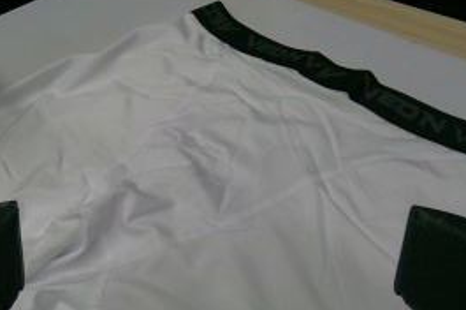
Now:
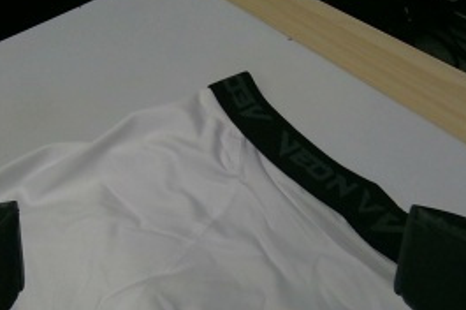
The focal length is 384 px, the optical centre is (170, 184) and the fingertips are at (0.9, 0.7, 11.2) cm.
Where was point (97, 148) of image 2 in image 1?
[108, 56]
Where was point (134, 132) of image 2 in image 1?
[137, 44]
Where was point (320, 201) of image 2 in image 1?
[279, 65]
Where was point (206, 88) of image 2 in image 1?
[189, 13]
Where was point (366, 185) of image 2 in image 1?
[311, 53]
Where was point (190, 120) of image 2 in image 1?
[179, 32]
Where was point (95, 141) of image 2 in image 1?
[105, 52]
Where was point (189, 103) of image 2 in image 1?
[177, 21]
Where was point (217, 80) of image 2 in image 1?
[197, 7]
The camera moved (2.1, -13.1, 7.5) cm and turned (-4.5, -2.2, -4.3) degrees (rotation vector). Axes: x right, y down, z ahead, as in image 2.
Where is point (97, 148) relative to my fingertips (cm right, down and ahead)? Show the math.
Same point in image 1: (108, 56)
Lens distortion: small
Corrected for the turn = (108, 56) rotated by (4.5, 2.2, 4.3) degrees = (133, 18)
Parallax in y = 18 - 148 = -130 px
Pixels from centre = 18 - 184 = -166 px
Depth = (focal length · move down - pixels from centre · move ahead) / parallax = (384 · (-13.1) - (-166) · 7.5) / (-130) = (-5030.4 - (-1245)) / (-130) = -3785.4 / (-130) = 29.1 cm
Right of the camera = (x - centre x) · depth / focal length = (97 - 170) · 29.1 / 384 = -5.5 cm
Down from the camera = (y - centre y) · depth / focal length = (148 - 184) · 29.1 / 384 = -2.7 cm
Offset = (right, down, depth) - fingertips = (-5.5, -2.7, 29.1) - (0.9, 0.7, 11.2) = (-6.4, -3.4, 17.9) cm
If I closed now, would that point be between the fingertips? no
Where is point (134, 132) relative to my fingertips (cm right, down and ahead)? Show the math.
Same point in image 1: (137, 44)
Lens distortion: small
Corrected for the turn = (137, 44) rotated by (4.5, 2.2, 4.3) degrees = (163, 7)
Parallax in y = 7 - 132 = -125 px
Pixels from centre = 7 - 184 = -177 px
Depth = (focal length · move down - pixels from centre · move ahead) / parallax = (384 · (-13.1) - (-177) · 7.5) / (-125) = (-5030.4 - (-1327.5)) / (-125) = -3702.9 / (-125) = 29.6 cm
Right of the camera = (x - centre x) · depth / focal length = (134 - 170) · 29.6 / 384 = -2.8 cm
Down from the camera = (y - centre y) · depth / focal length = (132 - 184) · 29.6 / 384 = -4.0 cm
Offset = (right, down, depth) - fingertips = (-2.8, -4.0, 29.6) - (0.9, 0.7, 11.2) = (-3.7, -4.7, 18.4) cm
If I closed now, would that point be between the fingertips? no
